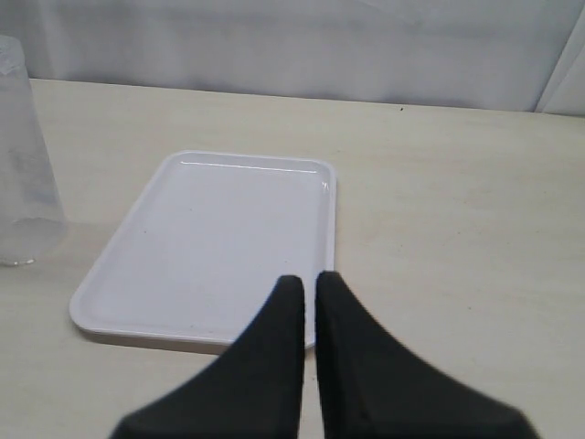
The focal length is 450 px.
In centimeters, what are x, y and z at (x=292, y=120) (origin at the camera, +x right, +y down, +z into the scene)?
(0.2, -11.3, 65.0)

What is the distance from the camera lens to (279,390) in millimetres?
63

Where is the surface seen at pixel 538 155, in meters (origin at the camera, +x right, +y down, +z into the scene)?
(0.323, -0.057, 0.593)

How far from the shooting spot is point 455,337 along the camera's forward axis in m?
0.35

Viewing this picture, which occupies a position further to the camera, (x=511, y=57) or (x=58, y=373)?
(x=511, y=57)

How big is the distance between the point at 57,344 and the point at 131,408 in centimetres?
8.0

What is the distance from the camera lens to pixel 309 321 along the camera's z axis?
34.4 centimetres

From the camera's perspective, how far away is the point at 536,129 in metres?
0.66

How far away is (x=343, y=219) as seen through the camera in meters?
0.46

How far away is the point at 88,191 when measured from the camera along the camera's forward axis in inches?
18.92

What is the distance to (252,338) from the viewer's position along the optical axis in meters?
0.08

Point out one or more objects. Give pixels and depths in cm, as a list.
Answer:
- container [23,155]: 34.9 cm
- tray [220,237]: 42.6 cm

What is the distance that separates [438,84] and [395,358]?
0.68 meters

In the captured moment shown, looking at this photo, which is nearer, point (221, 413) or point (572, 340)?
point (221, 413)

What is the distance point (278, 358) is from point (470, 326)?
1.063 feet

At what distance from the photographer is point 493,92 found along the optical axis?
2.270 ft

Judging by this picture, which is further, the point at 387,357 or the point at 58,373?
the point at 58,373

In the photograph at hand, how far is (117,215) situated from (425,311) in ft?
0.99
